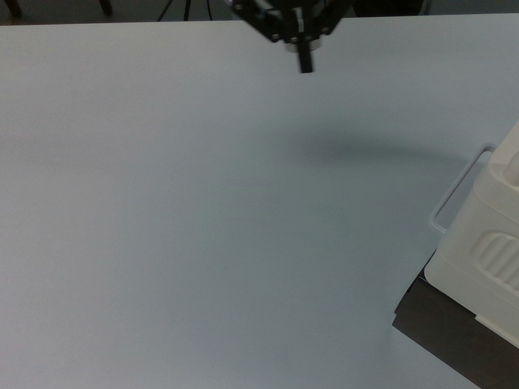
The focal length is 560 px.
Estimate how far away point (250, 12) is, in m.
0.547
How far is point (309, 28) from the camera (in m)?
0.561
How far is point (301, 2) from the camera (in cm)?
53.4
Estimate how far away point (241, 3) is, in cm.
54.0
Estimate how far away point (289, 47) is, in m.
0.584
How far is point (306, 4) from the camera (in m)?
0.536
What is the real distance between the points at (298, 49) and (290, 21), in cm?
3.7
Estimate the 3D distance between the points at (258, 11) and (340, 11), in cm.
8.2
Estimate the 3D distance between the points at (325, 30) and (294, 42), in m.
0.035
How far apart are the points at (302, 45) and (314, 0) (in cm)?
5.2
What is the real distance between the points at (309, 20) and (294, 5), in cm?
2.0
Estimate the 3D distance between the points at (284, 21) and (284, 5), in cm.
1.7
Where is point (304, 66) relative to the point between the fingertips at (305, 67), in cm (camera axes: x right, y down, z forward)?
-0.1, 0.0, -0.2
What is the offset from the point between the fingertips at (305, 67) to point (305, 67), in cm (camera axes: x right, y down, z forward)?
0.0, 0.3, -0.8
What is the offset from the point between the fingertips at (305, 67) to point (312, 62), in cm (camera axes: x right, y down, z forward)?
0.8, -0.1, -1.2
